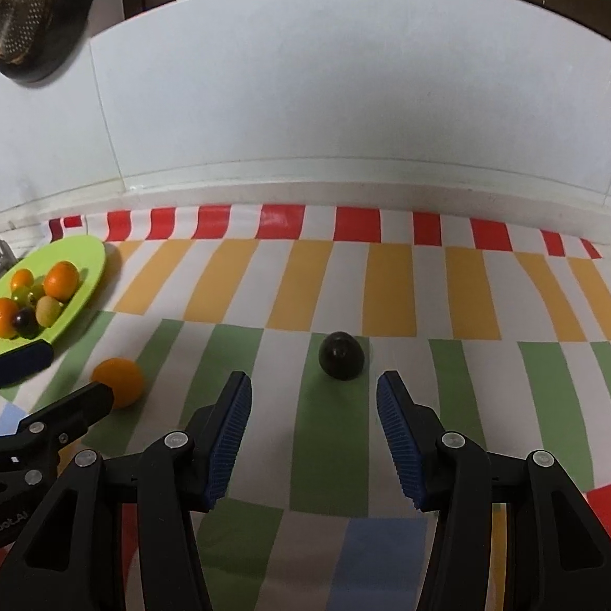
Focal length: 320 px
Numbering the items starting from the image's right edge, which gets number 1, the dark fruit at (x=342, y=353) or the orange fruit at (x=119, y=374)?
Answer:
The dark fruit.
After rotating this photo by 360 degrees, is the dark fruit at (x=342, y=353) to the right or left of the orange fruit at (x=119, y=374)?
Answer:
Right.
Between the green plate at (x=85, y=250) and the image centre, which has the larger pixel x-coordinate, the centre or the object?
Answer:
The centre.
